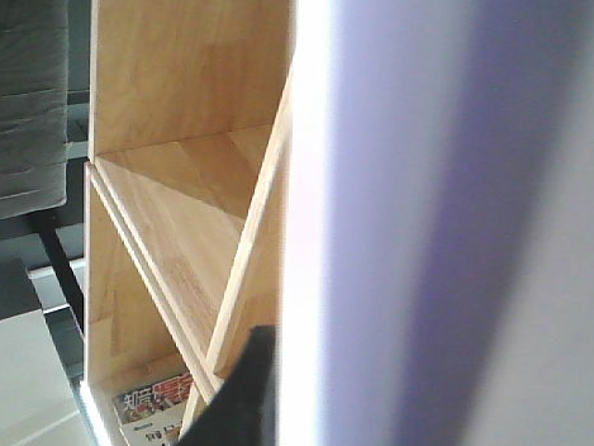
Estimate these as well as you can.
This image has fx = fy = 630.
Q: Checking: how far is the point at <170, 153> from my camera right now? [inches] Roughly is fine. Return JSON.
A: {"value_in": 28}
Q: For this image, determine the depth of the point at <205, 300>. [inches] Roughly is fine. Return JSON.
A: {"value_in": 24}
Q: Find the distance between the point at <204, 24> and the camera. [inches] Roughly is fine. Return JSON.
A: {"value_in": 26}
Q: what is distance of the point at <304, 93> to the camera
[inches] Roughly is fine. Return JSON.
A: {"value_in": 3}
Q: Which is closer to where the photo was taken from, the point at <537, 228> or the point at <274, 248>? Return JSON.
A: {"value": "point at <537, 228>"}
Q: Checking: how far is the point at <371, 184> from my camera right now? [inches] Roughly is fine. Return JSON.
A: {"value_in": 2}
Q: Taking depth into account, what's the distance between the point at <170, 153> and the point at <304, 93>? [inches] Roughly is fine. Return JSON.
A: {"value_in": 26}
